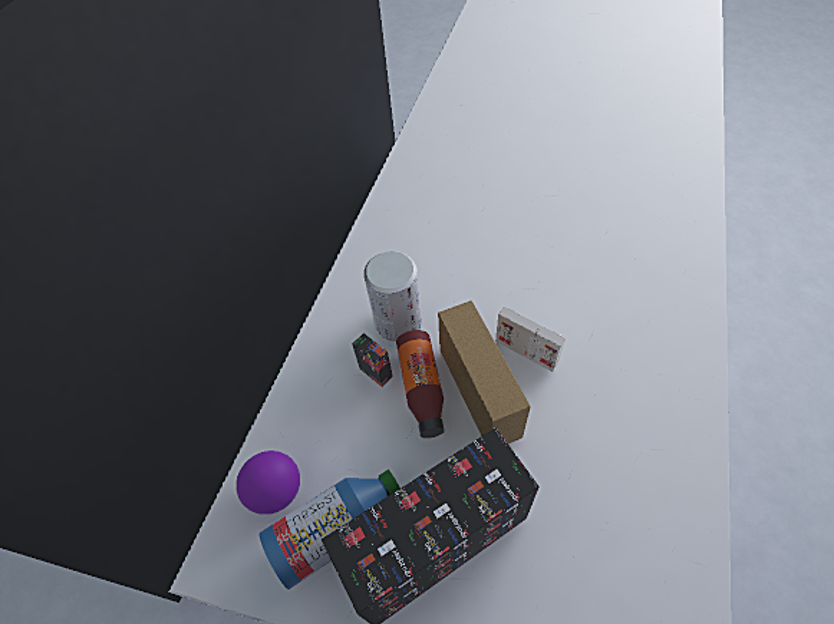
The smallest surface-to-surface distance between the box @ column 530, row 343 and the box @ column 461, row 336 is 3.0 cm.
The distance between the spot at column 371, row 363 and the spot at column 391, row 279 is 10.9 cm.
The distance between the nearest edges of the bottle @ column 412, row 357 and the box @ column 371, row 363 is 1.2 cm.
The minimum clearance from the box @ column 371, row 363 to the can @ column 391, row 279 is 3.4 cm.
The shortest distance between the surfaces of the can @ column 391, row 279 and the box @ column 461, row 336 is 4.1 cm.
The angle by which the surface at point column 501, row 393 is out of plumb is 90 deg.
